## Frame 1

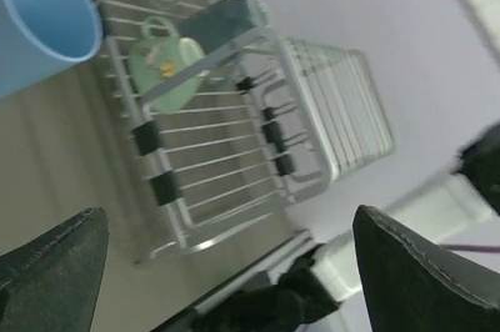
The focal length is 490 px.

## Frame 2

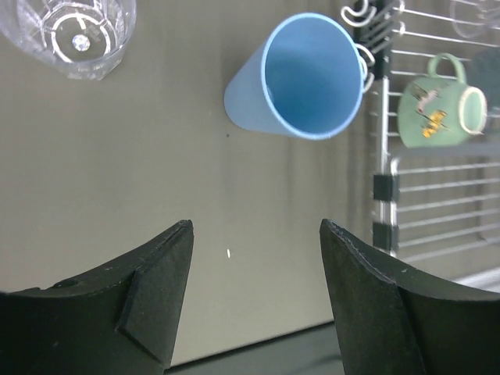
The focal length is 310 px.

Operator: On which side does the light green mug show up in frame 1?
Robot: left
